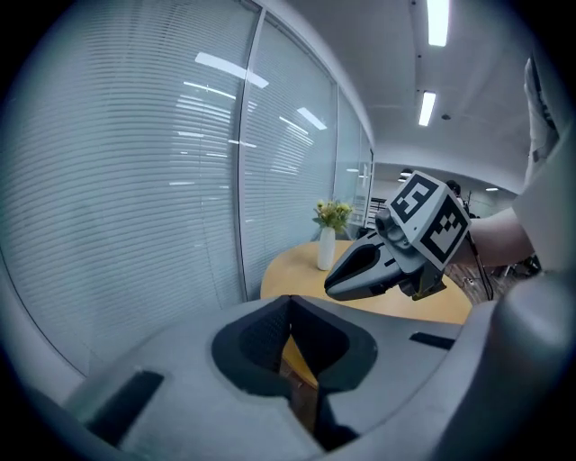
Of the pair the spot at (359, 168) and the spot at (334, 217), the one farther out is the spot at (359, 168).
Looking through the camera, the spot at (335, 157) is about 4.2 feet away.
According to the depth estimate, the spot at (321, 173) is 3.7 feet from the camera.
